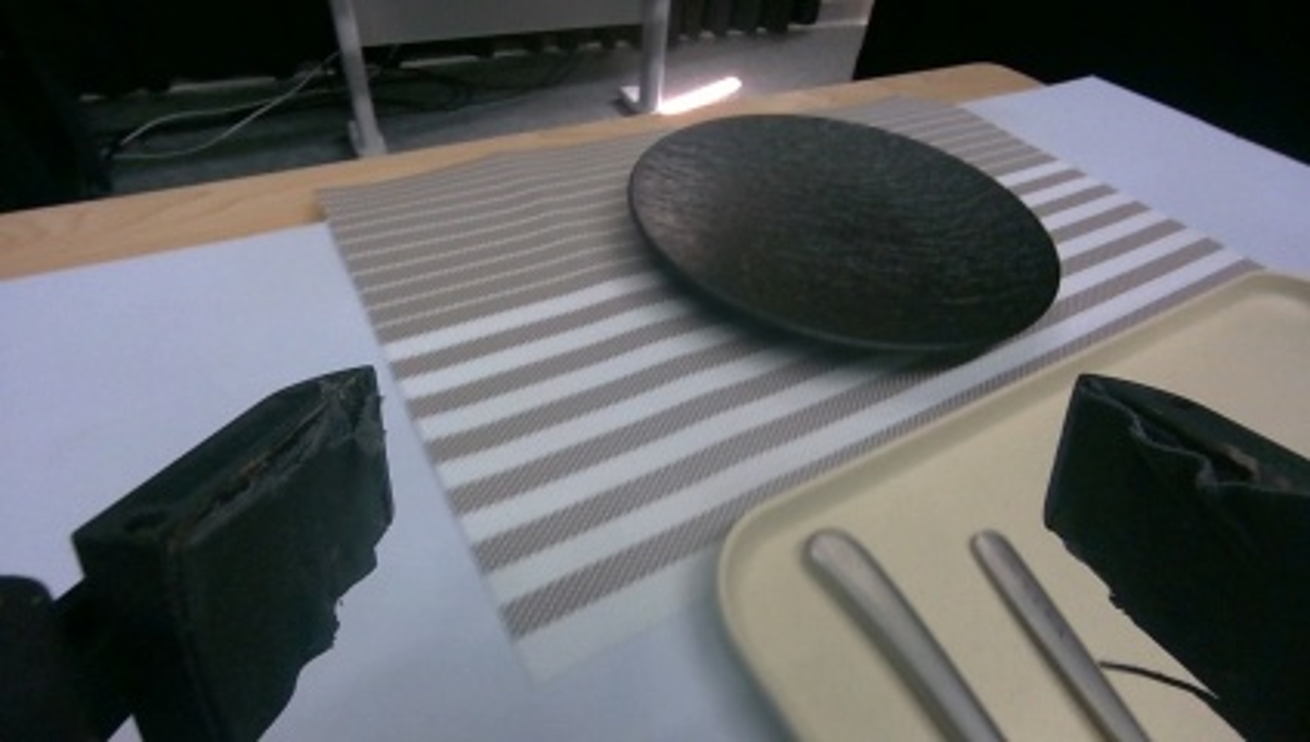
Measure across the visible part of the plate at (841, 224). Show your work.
Physical span ≈ 20.3 cm
Edge pixels: (632, 179), (1058, 286)
Apparent span = √((1058 - 632)² + (286 - 179)²) = 439 px
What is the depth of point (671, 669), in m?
0.19
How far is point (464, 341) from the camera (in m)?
0.27
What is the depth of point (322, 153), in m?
1.62
